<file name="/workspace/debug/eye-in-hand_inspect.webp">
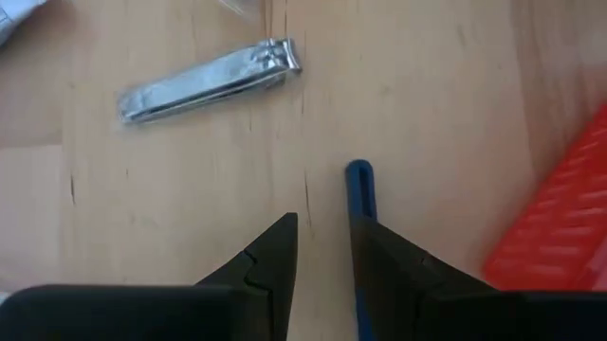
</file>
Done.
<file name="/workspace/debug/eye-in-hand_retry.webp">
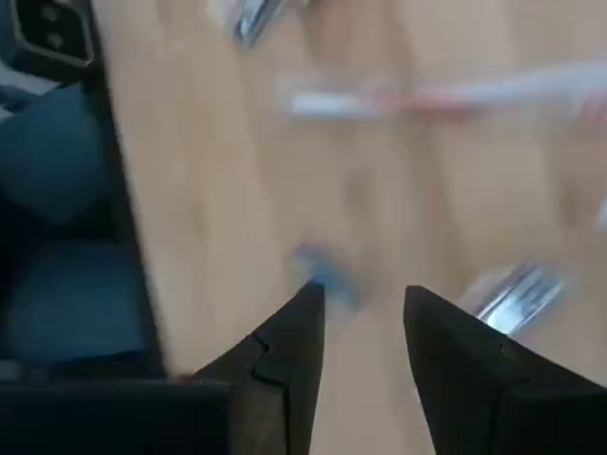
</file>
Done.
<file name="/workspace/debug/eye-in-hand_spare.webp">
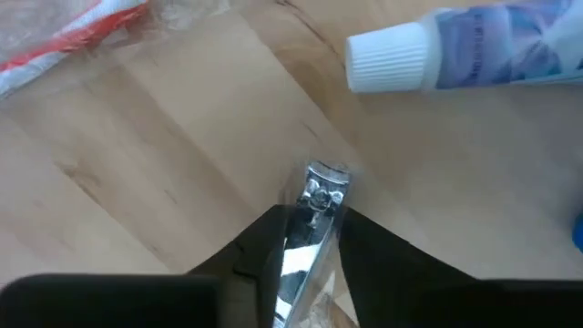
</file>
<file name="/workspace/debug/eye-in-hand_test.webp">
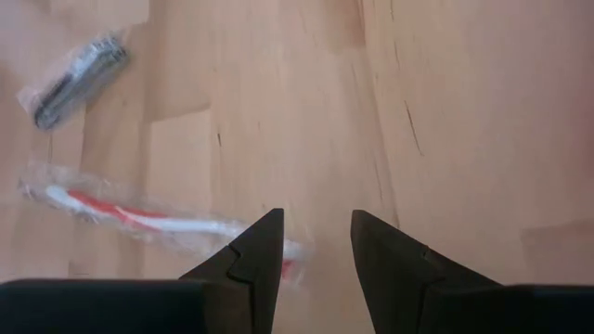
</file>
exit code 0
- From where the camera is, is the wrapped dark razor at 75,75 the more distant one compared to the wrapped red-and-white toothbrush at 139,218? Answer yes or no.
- yes
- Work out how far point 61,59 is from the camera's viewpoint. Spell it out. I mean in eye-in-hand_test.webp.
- twenty-two centimetres
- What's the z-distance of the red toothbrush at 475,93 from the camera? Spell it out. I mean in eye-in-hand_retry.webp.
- seventeen centimetres
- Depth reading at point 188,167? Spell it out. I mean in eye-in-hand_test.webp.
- seventeen centimetres
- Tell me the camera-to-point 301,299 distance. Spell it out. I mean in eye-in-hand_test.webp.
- fourteen centimetres
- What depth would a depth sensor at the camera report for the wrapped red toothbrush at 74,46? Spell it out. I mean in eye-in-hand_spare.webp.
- nine centimetres
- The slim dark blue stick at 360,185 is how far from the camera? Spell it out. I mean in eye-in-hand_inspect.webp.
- thirteen centimetres
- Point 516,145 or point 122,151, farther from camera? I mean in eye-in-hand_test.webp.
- point 122,151
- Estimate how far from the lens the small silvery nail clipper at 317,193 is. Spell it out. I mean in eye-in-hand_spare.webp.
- nine centimetres
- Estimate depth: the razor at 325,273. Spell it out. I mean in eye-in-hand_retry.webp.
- twenty-one centimetres
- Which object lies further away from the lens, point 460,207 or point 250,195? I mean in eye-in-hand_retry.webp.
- point 250,195
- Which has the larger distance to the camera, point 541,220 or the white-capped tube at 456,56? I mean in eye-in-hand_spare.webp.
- point 541,220
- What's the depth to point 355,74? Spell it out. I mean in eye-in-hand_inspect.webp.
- fourteen centimetres
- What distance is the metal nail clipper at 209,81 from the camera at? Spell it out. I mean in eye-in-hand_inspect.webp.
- twelve centimetres
